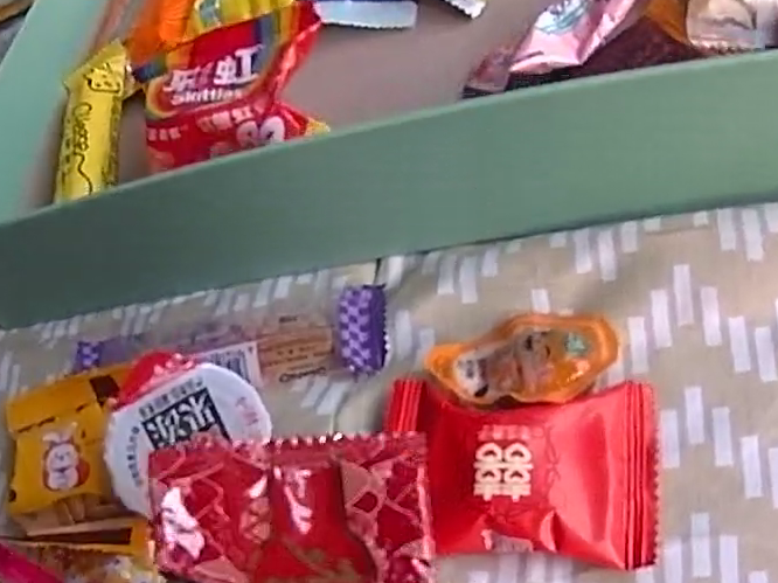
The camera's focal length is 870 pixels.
- If the picture were reflected across its vertical centre line, is the purple-ended bar then to the left or right of the orange jelly cup?
- Right.
- If the orange jelly cup gets picked up only if it is not farther from the camera than the crinkled red foil packet at (289, 562), does the orange jelly cup get picked up?
- No.
- If someone looked at this image through the back of the sheet, on which side of the orange jelly cup would they see the purple-ended bar, right or left?
- Right.
- Cropping slivers off the image's lower edge, which object is lost sooner, the purple-ended bar or the red square packet at (535, 479)?
- The red square packet.
- If this photo were rotated a quarter turn clockwise, which part would the red square packet at (535, 479) end up in, bottom or top?
- Bottom.
- If a function returns true when its first argument is nearer the camera, does `check(the crinkled red foil packet at (289, 562), the red square packet at (535, 479))` return true?
- Yes.
